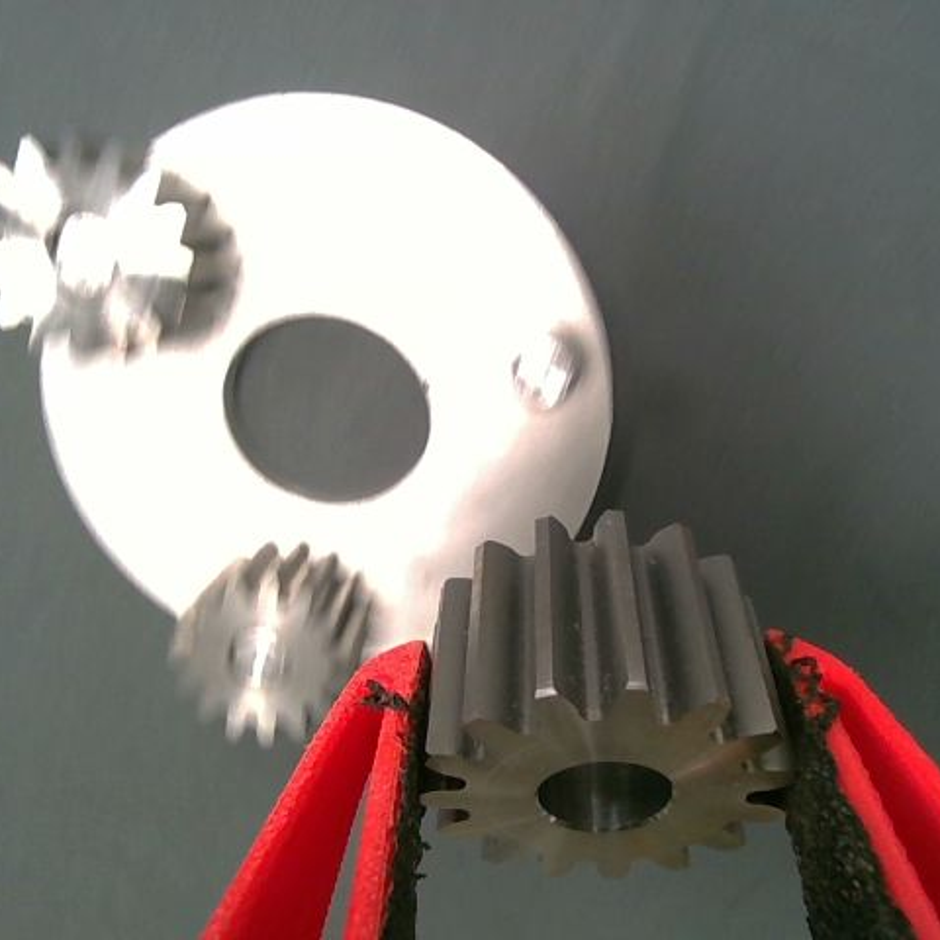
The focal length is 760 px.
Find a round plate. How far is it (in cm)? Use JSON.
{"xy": [373, 220], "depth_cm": 16.9}
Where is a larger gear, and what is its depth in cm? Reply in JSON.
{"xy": [608, 733], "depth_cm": 7.7}
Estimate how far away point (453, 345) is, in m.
0.177
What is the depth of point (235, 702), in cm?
17.5
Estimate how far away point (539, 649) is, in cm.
7.7
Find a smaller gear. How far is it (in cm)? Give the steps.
Pixel: (269, 645)
Opposite edges: (215, 714), (336, 560)
Size in pixels = √((336 - 215)² + (714 - 560)²) = 196 px
True size ≈ 4.5 cm
Depth = focal length × true size / size in pixels = 760 × 4.5 / 196 = 17.4 cm
